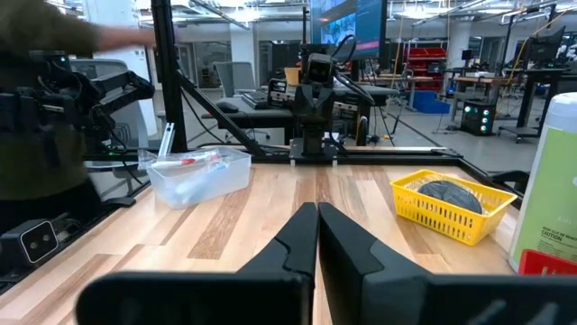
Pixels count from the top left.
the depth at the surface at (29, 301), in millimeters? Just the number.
322
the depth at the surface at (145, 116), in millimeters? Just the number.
2042
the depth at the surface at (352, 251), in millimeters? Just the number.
67
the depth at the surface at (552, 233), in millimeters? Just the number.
310
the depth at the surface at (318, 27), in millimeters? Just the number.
1364
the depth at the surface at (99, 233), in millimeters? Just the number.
452
